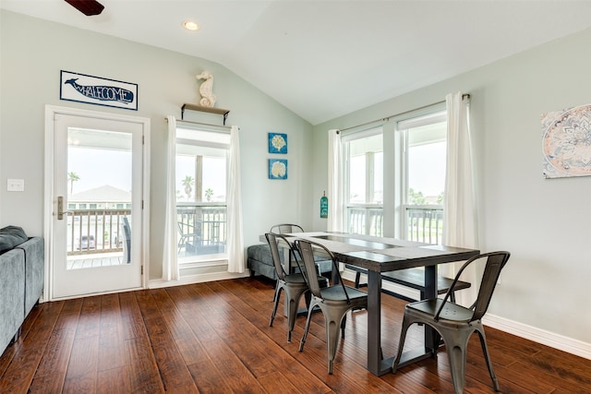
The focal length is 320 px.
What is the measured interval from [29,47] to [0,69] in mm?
362

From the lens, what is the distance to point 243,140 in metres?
4.62

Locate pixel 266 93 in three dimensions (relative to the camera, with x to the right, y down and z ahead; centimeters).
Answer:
(-44, -156, 480)

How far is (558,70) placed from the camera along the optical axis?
246 centimetres

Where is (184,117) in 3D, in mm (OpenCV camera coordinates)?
(-1464, -1045, 4176)

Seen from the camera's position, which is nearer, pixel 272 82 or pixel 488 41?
pixel 488 41

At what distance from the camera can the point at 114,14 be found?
132 inches

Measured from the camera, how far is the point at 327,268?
417cm

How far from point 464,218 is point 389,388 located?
1.74 m

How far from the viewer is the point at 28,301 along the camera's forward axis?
107 inches

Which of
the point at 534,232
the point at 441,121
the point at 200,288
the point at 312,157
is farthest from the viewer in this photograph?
the point at 312,157

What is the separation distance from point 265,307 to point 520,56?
10.7 ft

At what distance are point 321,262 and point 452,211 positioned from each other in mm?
1753

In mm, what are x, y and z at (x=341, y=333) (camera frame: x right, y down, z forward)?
(382, 1142, 2652)

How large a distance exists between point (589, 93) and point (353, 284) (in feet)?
9.85

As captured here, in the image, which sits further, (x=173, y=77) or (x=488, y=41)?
(x=173, y=77)

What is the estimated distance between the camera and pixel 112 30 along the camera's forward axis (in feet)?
12.1

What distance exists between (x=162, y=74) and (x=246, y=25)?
51.4 inches

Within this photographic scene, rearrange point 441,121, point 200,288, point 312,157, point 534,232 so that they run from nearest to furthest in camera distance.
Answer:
point 534,232 < point 441,121 < point 200,288 < point 312,157

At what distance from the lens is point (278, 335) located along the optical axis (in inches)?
103

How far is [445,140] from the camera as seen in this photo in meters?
3.29

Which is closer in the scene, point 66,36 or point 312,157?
point 66,36

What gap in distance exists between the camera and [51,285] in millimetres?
3434
